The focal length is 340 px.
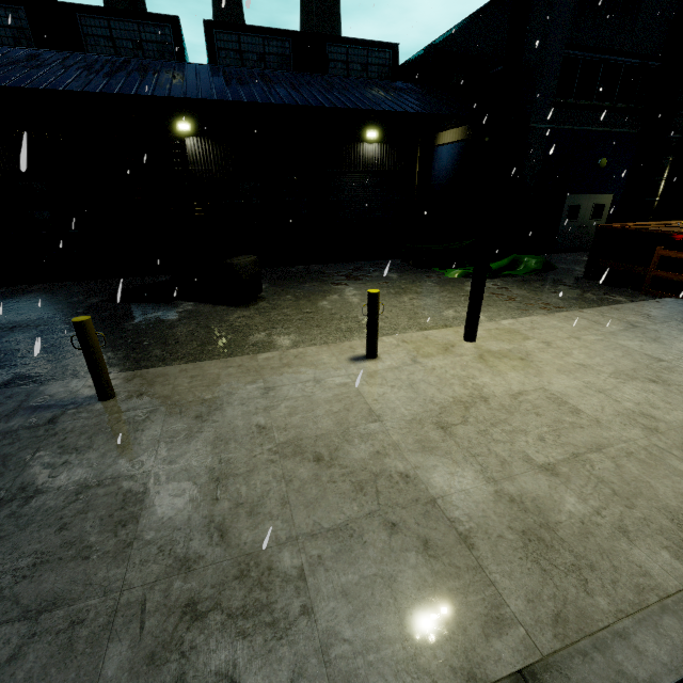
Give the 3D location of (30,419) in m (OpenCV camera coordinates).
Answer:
(-3.99, 1.01, 4.38)

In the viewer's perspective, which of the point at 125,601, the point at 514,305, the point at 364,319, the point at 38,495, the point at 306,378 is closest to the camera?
the point at 125,601

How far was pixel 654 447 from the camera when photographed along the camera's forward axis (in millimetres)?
3828

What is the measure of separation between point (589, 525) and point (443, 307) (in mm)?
6470

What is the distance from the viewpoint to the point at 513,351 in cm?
613

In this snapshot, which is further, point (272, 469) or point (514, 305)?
point (514, 305)

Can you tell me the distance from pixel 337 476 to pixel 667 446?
12.2 feet

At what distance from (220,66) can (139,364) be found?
52.9 ft

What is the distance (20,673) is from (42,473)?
1994 millimetres

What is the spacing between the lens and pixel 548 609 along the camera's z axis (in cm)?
236

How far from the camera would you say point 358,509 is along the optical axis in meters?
3.11

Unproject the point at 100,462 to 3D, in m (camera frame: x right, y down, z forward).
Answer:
(-2.59, 1.31, 3.68)

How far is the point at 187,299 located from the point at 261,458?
7.47 metres

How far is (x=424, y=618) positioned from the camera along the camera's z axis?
2.32 metres

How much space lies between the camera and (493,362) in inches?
227

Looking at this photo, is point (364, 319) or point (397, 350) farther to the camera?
point (364, 319)

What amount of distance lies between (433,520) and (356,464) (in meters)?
0.93

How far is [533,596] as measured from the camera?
96.0 inches

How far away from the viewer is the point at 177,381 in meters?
5.25

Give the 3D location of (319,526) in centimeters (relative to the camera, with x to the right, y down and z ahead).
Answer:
(-19, 160, 296)

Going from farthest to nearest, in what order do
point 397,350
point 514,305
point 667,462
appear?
point 514,305
point 397,350
point 667,462

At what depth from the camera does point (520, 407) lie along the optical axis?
4.56 meters

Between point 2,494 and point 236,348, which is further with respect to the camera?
point 236,348
